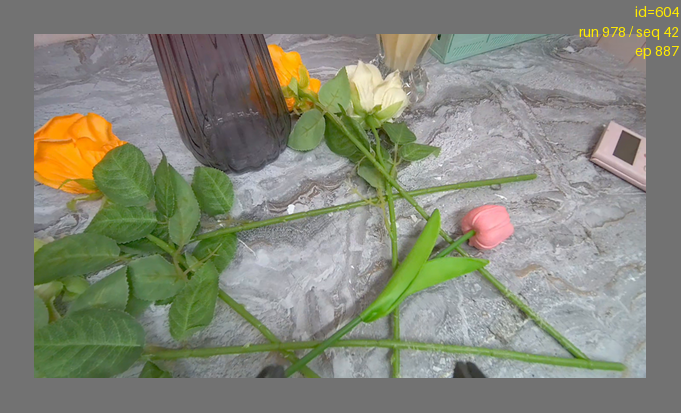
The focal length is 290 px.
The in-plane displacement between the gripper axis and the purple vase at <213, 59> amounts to 11.1 centimeters left and 8.5 centimeters up.
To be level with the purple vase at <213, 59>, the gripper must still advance 16.7 centimeters.
